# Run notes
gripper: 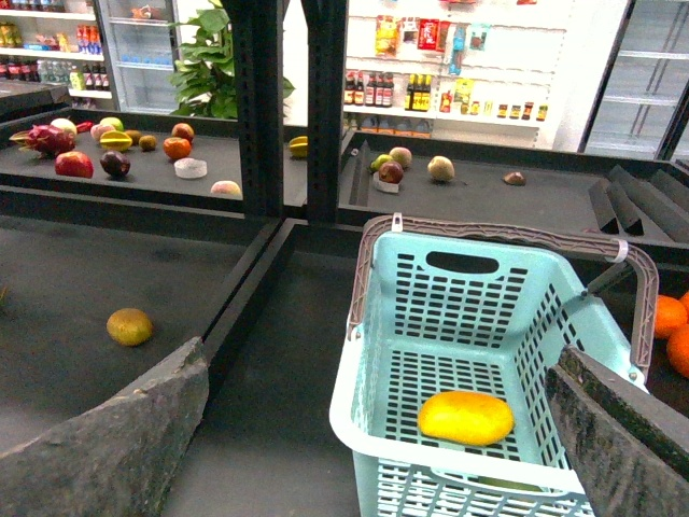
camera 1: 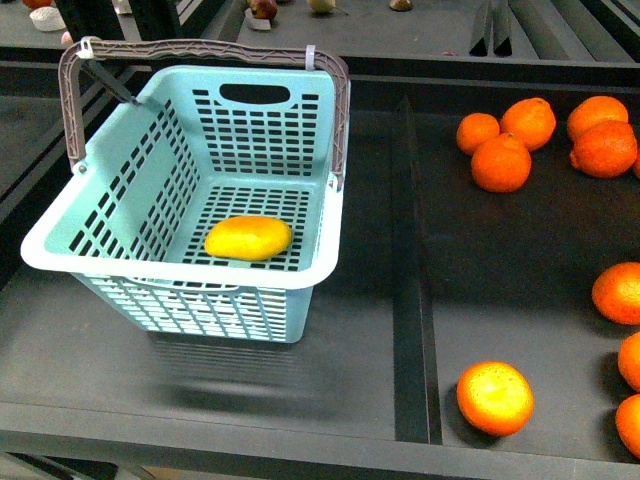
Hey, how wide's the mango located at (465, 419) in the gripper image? About 63 millimetres.
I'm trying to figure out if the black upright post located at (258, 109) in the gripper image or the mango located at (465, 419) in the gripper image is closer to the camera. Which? The mango.
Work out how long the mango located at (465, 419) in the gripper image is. About 119 millimetres.
